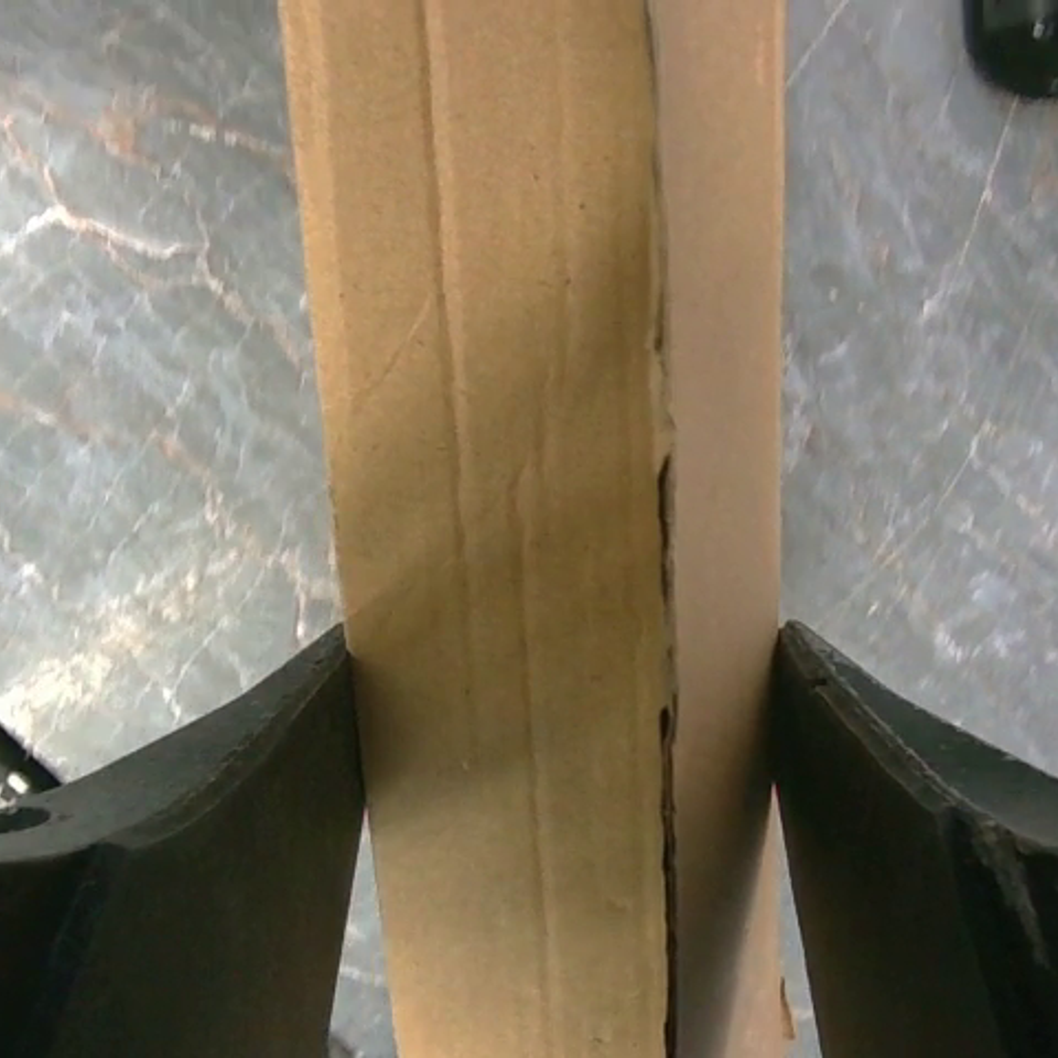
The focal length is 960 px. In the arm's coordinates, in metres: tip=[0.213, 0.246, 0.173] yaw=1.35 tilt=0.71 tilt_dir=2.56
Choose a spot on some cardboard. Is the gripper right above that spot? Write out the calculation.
Cardboard: at (536, 137)
Spot straight below the gripper: (571, 639)
Gap right in the image ≈ -0.011 m
Gap up in the image ≈ 0.069 m
Image right, in the arm's axes = (cos(yaw), sin(yaw)) = (cos(1.35), sin(1.35)) = (0.219, 0.976)
Image up, in the arm's axes = (-sin(yaw), cos(yaw)) = (-0.976, 0.219)
Move = gap right × image right + gap up × image up = -0.011 × (0.219, 0.976) + 0.069 × (-0.976, 0.219) = (-0.070, 0.004) m
Goal = tip + move = (0.213, 0.246) + (-0.070, 0.004) = (0.143, 0.250) m
Distance to move = √((-0.070)² + 0.004²) = 0.070 m
Lined up (within 0.02 m)? 0.070 ≥ 0.02, so no
